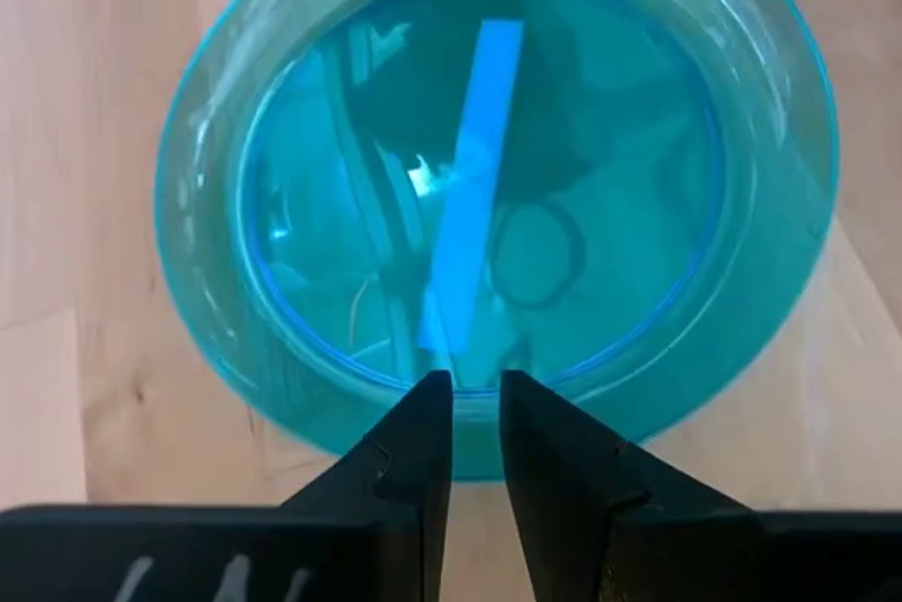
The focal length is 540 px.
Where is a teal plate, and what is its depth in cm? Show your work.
Pixel: (488, 186)
Edge pixels: (157, 239), (822, 239)
Apparent span = 822 - 157 = 665 px
True span ≈ 16.2 cm
Distance = focal length * true span / apparent span = 540 * 16.2 / 665 = 13.2 cm
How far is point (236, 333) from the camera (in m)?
0.133
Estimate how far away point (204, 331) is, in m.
0.135
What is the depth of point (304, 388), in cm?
12.8
